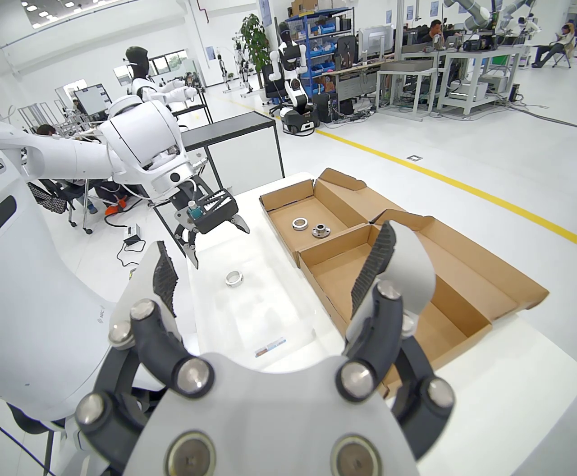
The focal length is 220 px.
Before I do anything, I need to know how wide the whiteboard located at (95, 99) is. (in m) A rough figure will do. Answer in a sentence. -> For the whiteboard located at (95, 99), the width is 0.5 meters.
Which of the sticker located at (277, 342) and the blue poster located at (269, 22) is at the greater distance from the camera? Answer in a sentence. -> In this photo, of the sticker located at (277, 342) and the blue poster located at (269, 22), the more distant one is the blue poster.
